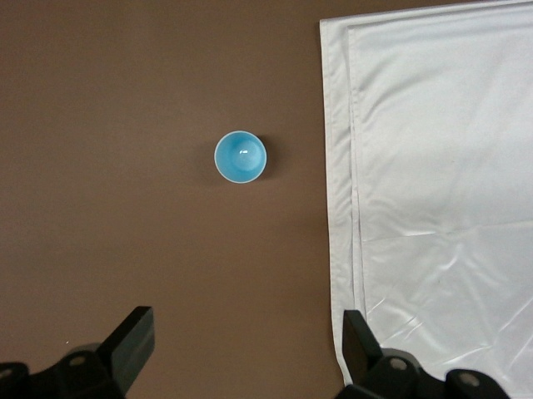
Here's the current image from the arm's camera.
[request] Which way should you move, and how far in each direction, so you point directly at the blue cup?
1. right 4.1 centimetres; down 11.5 centimetres
2. left 4.1 centimetres; down 11.5 centimetres
3. left 4.1 centimetres; up 11.5 centimetres
4. right 4.1 centimetres; up 11.5 centimetres
[reply] 3
